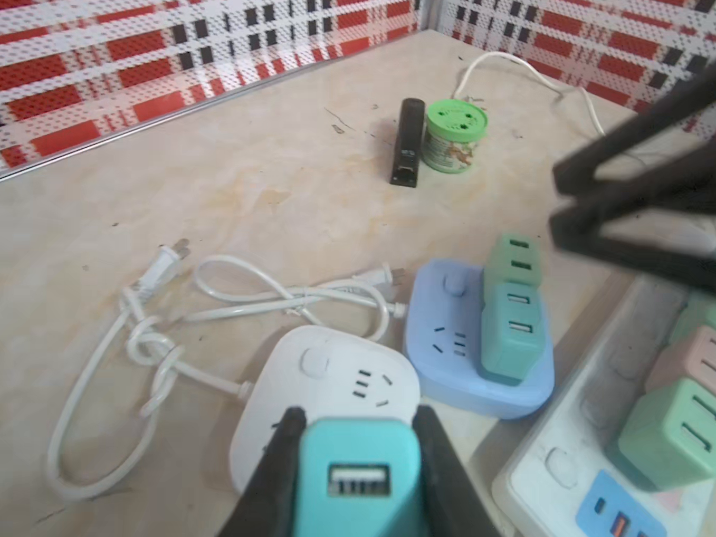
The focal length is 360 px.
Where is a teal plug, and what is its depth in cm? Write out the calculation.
Position in the image: (359, 457)
Edge pixels: (297, 482), (420, 482)
Apparent size = 420 − 297 = 123 px
True size ≈ 2.4 cm
Depth = focal length × true size / apparent size = 360 × 2.4 / 123 = 7.0 cm
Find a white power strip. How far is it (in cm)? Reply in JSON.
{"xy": [542, 483], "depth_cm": 18.9}
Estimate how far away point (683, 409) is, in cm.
17.2
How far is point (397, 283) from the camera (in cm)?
30.8
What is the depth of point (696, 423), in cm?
16.9
